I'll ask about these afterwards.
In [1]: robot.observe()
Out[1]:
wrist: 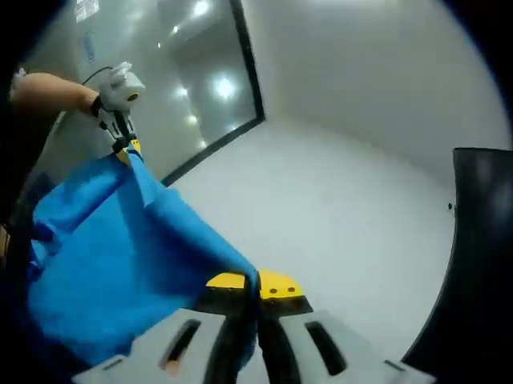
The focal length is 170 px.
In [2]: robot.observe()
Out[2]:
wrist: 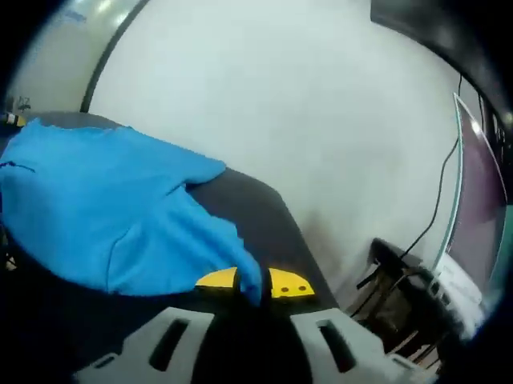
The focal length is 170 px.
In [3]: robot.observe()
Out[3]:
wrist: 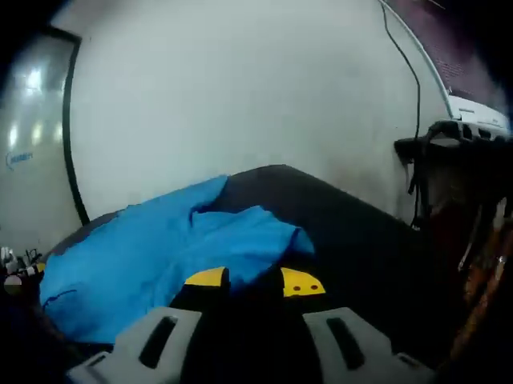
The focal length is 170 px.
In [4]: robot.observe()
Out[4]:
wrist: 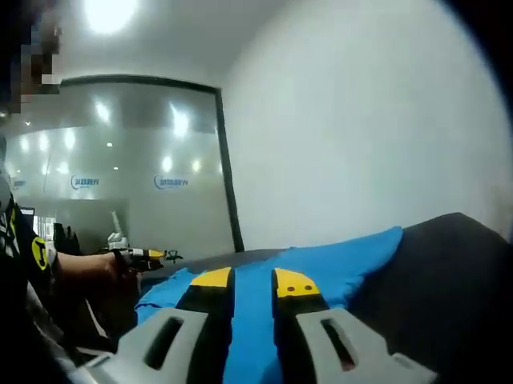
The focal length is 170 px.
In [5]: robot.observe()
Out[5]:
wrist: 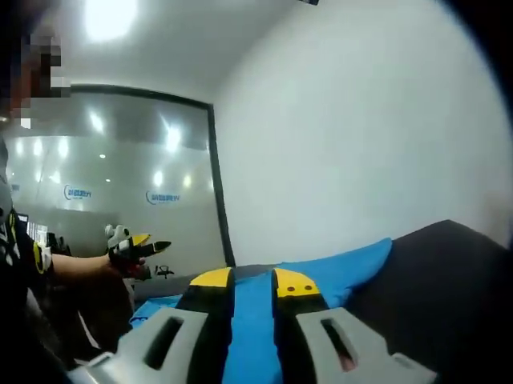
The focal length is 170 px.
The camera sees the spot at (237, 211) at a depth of 45.4 in.
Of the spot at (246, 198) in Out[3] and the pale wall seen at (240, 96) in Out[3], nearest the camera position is the spot at (246, 198) in Out[3].
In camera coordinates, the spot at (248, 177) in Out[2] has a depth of 26.3 in.
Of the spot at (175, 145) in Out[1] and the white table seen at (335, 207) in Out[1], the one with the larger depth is the spot at (175, 145) in Out[1].
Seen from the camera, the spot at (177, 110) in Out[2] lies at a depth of 24.4 in.
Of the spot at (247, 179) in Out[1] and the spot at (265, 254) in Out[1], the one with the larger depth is the spot at (247, 179) in Out[1].
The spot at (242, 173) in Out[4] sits 46.9 in from the camera.
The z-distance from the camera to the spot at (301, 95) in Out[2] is 23.9 in.
